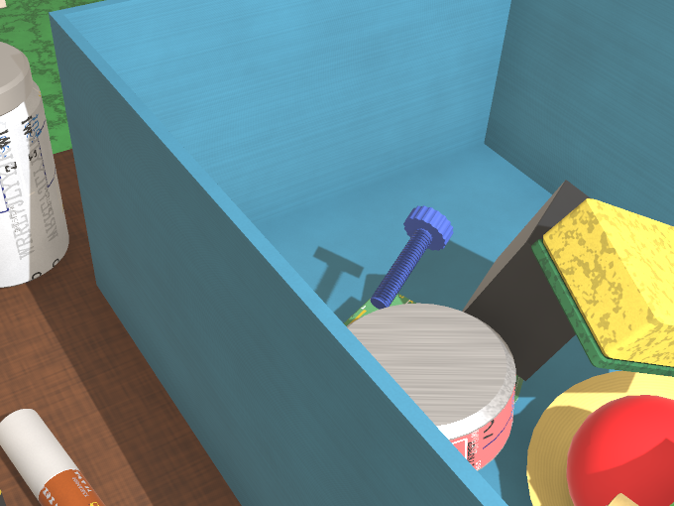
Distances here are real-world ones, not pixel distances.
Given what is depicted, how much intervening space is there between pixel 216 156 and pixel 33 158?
0.098 meters

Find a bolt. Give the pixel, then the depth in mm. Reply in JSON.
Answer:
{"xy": [422, 237], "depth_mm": 428}

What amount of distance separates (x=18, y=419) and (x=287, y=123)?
220 millimetres

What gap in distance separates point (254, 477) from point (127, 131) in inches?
6.06

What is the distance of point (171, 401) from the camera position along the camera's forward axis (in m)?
0.444

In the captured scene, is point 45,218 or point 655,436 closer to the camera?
point 655,436

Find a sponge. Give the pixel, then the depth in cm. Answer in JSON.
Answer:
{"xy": [643, 294], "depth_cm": 32.2}

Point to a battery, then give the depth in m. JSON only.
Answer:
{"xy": [52, 474], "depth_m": 0.385}

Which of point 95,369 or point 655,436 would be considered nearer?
point 655,436

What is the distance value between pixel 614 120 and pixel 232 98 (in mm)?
230

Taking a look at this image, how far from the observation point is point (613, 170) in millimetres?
534

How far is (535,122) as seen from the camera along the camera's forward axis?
57.7 centimetres

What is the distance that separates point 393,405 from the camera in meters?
0.234

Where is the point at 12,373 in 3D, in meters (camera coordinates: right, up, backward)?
(-0.168, -0.062, -0.453)

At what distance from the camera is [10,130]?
0.436 m

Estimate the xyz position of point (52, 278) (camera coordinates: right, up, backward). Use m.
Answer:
(-0.166, -0.015, -0.507)

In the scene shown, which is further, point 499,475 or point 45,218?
point 45,218

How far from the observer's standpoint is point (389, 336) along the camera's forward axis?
0.389 m

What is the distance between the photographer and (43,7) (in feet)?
8.152

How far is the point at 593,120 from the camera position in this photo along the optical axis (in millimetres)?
533
